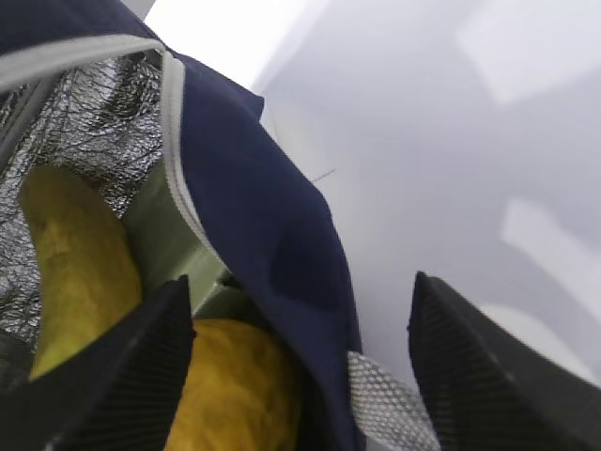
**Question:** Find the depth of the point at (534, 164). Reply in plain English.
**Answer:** The point at (534, 164) is at a depth of 18.4 cm.

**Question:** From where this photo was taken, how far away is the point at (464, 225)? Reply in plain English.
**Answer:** Along the camera's viewing axis, the point at (464, 225) is 19.5 cm out.

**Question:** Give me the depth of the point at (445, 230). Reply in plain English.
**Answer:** From the lens, the point at (445, 230) is about 19.9 cm away.

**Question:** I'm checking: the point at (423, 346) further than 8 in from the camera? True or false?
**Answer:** False.

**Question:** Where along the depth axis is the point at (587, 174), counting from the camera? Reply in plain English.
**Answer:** The point at (587, 174) appears at a camera distance of 17.0 cm.

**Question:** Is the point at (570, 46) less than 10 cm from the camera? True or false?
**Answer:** False.

